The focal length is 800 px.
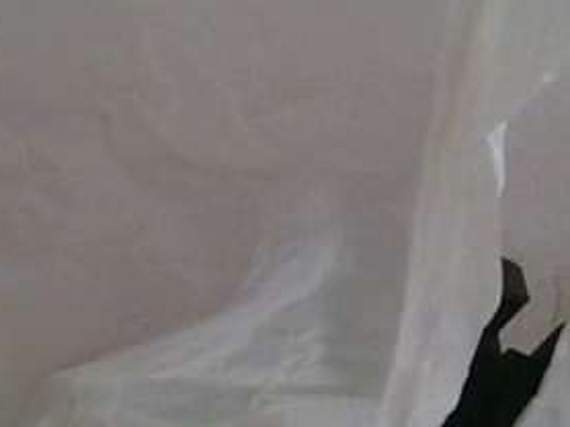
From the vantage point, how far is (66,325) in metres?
0.252

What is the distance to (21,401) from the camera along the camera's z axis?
0.779 feet

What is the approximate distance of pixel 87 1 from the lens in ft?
0.863

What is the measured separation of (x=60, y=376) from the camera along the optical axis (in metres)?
0.242

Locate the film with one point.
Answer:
(70, 198)

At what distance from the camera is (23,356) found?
24.2 cm
